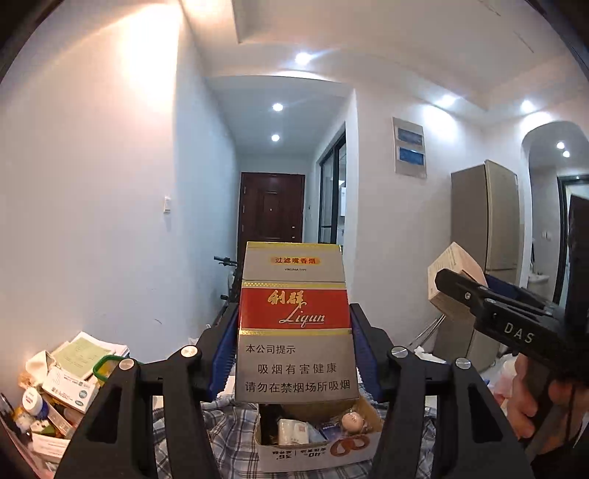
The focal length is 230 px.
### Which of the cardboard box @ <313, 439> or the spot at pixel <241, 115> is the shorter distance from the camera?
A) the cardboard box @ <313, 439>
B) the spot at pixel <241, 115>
A

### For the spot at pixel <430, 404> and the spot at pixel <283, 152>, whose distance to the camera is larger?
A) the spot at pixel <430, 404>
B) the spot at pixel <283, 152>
B

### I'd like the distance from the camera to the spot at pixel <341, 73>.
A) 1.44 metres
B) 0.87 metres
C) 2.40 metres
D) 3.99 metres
A

